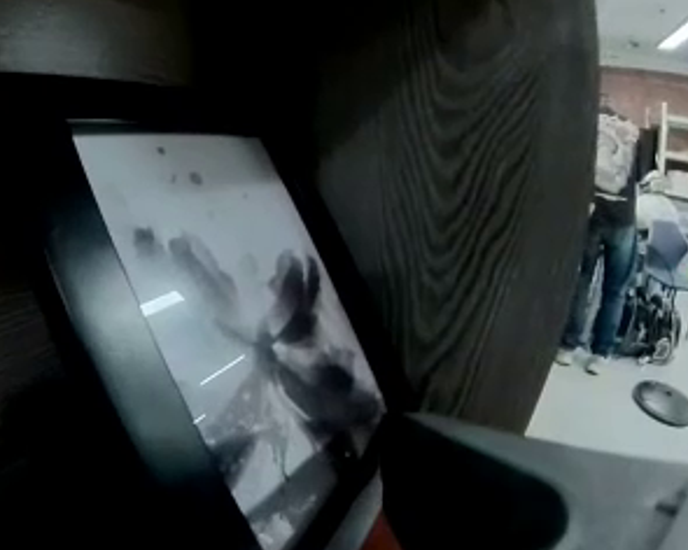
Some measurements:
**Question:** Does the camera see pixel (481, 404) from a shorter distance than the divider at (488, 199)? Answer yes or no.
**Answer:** no

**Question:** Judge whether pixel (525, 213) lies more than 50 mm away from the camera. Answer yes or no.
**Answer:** yes

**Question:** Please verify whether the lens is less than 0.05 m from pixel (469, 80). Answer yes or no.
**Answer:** no

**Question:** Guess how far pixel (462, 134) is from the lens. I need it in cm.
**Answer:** around 12.2 cm

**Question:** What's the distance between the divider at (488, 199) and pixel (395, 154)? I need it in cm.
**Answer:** around 3.8 cm

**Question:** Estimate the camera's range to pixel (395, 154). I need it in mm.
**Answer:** around 135 mm

